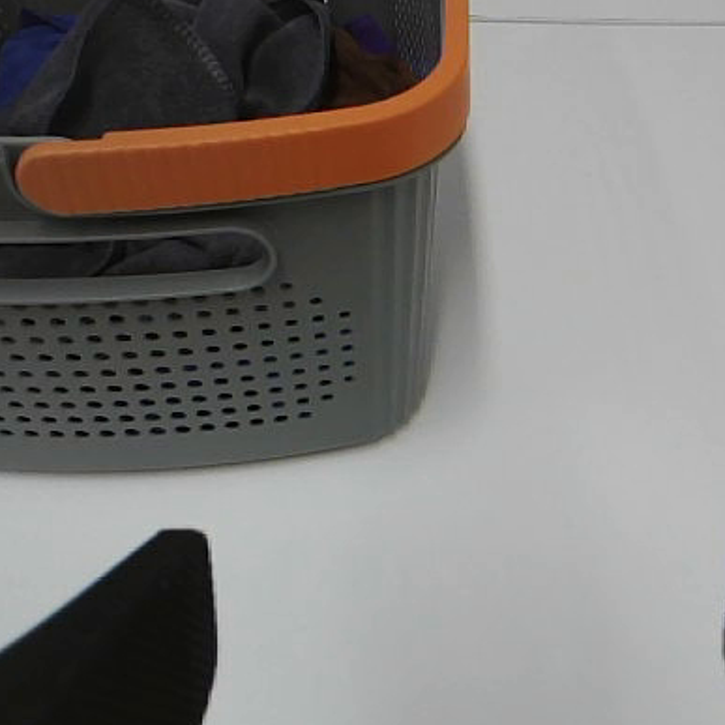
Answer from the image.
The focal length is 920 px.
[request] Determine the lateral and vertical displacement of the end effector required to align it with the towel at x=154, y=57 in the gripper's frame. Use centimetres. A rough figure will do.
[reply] The offset is 14 centimetres left and 5 centimetres up.
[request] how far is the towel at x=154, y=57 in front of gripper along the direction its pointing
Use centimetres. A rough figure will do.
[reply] 34 centimetres along the approach axis.
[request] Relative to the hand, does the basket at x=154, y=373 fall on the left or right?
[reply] Should be left.
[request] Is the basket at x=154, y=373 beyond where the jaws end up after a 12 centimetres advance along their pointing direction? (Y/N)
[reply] Y
